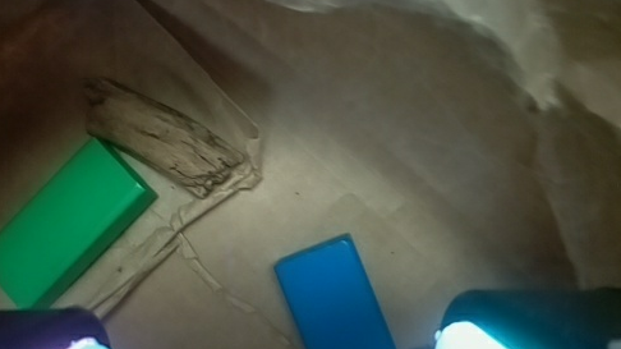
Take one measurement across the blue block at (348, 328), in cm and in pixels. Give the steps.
Physical size: about 3.0 cm
Endpoints: (305, 345), (382, 315)
Apparent size = sqrt((382 - 305)^2 + (345 - 315)^2) = 83 px
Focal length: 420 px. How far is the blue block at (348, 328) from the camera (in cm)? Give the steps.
Distance = focal length * physical size / apparent size = 420 * 3.0 / 83 = 15.2 cm
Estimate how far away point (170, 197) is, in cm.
16.4
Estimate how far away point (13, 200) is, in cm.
16.7
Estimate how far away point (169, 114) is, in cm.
15.4
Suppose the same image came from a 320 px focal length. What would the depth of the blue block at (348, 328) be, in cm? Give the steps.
Distance = focal length * physical size / apparent size = 320 * 3.0 / 83 = 11.6 cm
